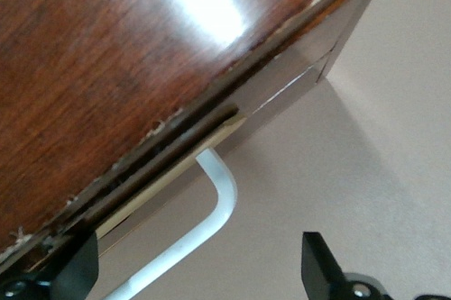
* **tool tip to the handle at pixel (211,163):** 4 centimetres
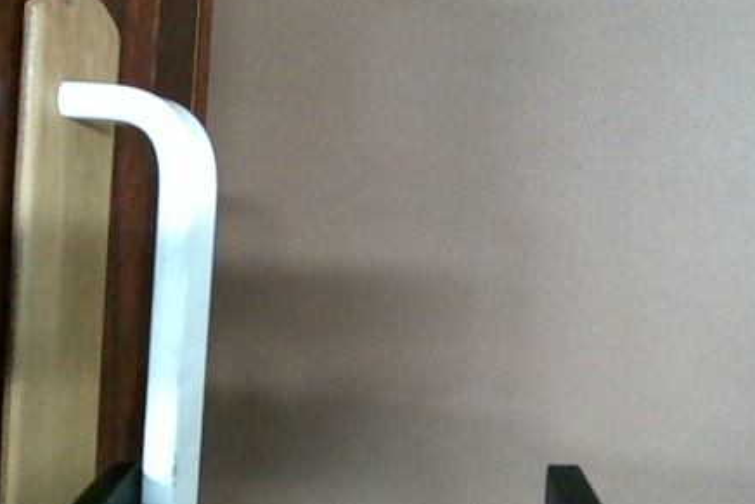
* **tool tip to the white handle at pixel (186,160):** 9 centimetres
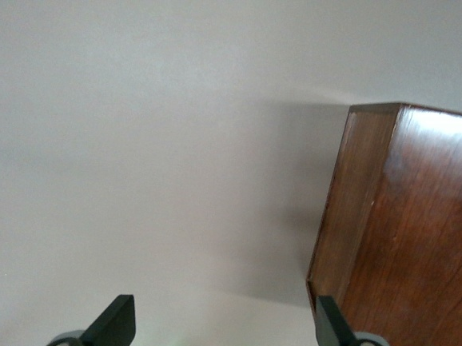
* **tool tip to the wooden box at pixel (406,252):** 29 centimetres
